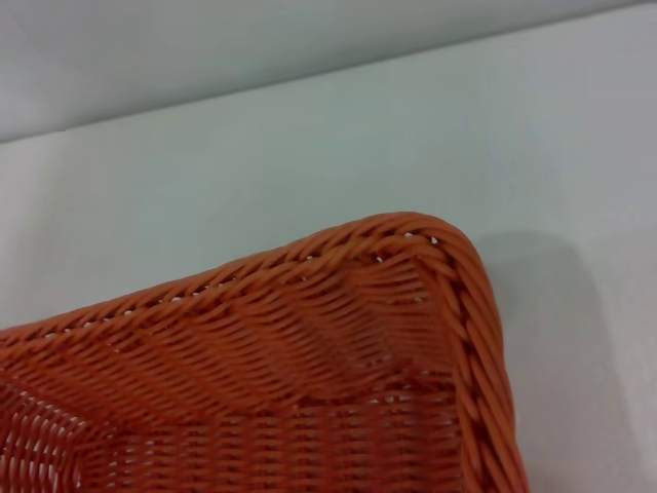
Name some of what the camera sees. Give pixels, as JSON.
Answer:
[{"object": "basket", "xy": [309, 359]}]

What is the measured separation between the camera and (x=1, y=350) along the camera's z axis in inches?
11.56
